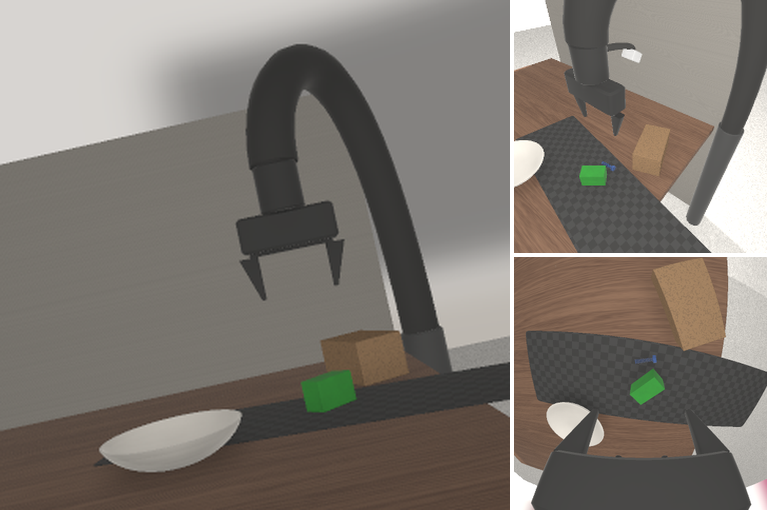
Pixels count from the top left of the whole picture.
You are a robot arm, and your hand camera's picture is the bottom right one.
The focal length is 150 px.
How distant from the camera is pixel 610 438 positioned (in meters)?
0.450

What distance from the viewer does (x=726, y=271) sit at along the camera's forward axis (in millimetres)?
204

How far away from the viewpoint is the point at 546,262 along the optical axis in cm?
19.4

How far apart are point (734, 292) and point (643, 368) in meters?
1.013

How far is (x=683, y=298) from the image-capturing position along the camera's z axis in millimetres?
186

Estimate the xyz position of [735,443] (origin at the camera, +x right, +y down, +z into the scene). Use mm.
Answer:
(1305, 831, 1610)

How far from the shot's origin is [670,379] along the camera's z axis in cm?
33.4

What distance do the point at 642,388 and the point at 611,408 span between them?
0.433 ft

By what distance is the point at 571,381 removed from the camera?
13.51 inches

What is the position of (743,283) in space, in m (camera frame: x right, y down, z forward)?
(0.761, -0.735, 0.710)

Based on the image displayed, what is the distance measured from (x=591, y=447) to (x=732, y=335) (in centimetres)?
115.8

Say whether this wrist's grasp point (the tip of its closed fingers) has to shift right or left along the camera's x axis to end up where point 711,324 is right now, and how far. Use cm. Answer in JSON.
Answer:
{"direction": "right", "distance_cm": 11.3}

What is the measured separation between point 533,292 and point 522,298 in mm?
40

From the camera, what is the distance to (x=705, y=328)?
0.681ft

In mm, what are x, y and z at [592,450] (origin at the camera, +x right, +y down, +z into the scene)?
(-181, 253, 495)

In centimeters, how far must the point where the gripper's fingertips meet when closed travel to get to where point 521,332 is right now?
36.5

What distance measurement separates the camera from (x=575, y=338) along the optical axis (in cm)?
28.7

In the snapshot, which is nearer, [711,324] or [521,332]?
[711,324]

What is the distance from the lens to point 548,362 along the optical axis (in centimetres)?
31.6

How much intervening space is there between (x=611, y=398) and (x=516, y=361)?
0.307 m

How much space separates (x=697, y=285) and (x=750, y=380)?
30.6 cm
